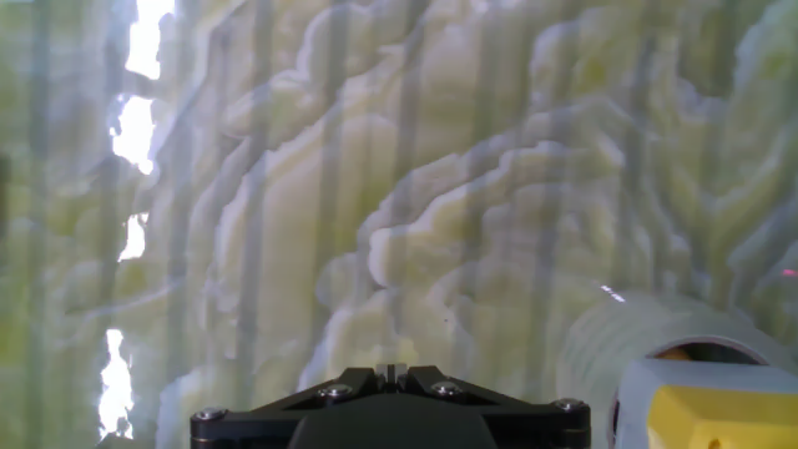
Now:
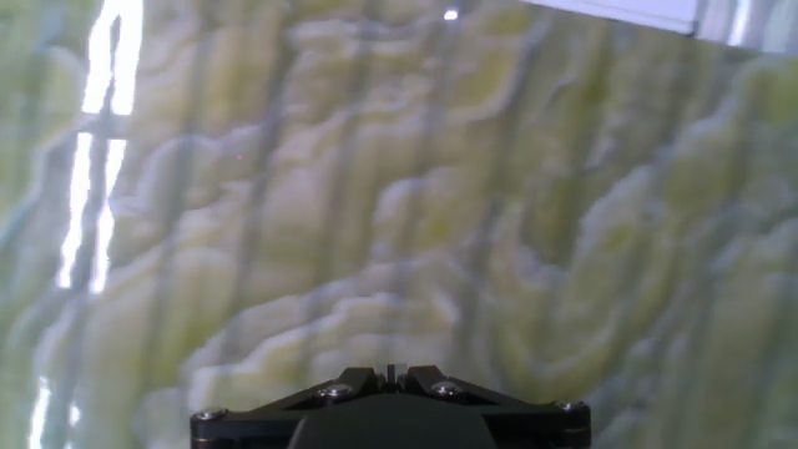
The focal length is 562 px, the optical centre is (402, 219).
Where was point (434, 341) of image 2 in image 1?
[603, 185]
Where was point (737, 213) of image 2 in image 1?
out of view
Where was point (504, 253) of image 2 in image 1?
[663, 90]
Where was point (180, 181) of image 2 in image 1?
[338, 50]
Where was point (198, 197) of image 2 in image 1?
[356, 64]
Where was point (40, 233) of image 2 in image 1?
[207, 115]
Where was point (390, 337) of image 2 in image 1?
[556, 185]
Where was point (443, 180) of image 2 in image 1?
[596, 21]
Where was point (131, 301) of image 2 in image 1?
[300, 173]
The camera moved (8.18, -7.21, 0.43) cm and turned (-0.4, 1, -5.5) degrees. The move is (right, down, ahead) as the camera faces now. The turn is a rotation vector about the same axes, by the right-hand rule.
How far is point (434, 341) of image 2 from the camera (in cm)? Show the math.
In image 1: (603, 185)
Lens distortion: small
Corrected for the turn = (603, 185) rotated by (0.4, -1, 5.5) degrees = (595, 200)
Parallax in x = 595 - 434 = 161 px
Pixels from centre = 595 - 402 = 193 px
Depth = (focal length * move right - pixels from centre * move ahead) / parallax = (562 * 8.18 - 193 * 0.43) / 161 = (4597.16 - 82.99) / 161 = 4514.17 / 161 = 28.0 cm
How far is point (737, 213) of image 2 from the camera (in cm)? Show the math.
In image 1: out of view, so can't triangulate
Depth by eye: about 28.5 cm
